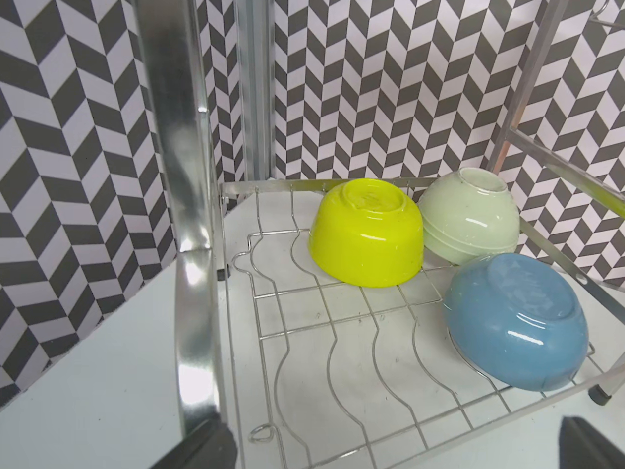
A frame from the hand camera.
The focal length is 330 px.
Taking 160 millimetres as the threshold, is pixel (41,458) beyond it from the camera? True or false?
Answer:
True
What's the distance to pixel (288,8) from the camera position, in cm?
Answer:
42 centimetres, roughly.
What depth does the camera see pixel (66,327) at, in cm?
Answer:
The depth is 35 centimetres.
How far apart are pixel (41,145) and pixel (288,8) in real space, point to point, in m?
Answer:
Best guess: 0.30 metres.
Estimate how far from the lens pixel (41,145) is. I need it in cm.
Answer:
Its depth is about 29 centimetres.
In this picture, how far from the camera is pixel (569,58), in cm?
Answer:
Estimated at 34 centimetres.
